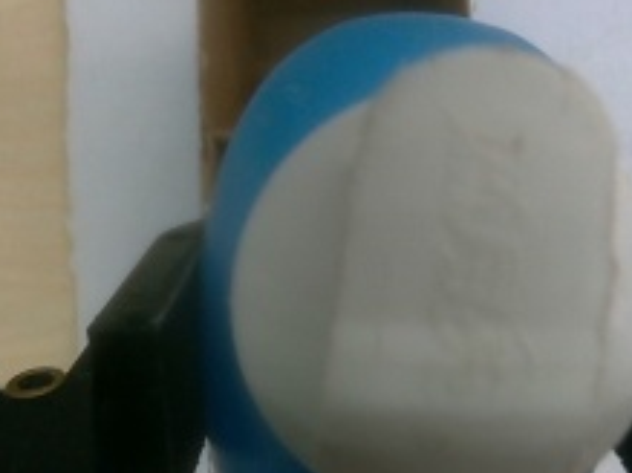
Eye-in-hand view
What distance separates the point at (581, 47) from the camera?
[A] 15.2 inches [B] 10.4 inches [C] 7.1 inches
[A] 15.2 inches
I need the actual distance from the point at (50, 27) to the point at (163, 191), not the on-screen one.
[A] 5.3 inches [B] 8.2 inches
[A] 5.3 inches
Can you tell if the point at (189, 134) is closer to the camera than the point at (7, 451)?
[A] No [B] Yes
[A] No
What's the depth to the point at (50, 27)?
[A] 16.4 inches [B] 9.9 inches
[A] 16.4 inches
the depth at the point at (79, 310)?
[A] 16.2 inches [B] 24.5 inches
[A] 16.2 inches
How far is the point at (593, 53) from me, looking through this camera?
[A] 15.2 inches [B] 10.2 inches [C] 22.6 inches
[A] 15.2 inches
How far into the scene is the point at (163, 191), counting from the camera?
[A] 29.7 inches [B] 4.5 inches [C] 8.4 inches [D] 15.8 inches
[D] 15.8 inches
Length of the straight line joining the point at (189, 134) and the point at (79, 310)?
[A] 3.8 inches [B] 10.5 inches [C] 5.3 inches [D] 7.5 inches
[C] 5.3 inches
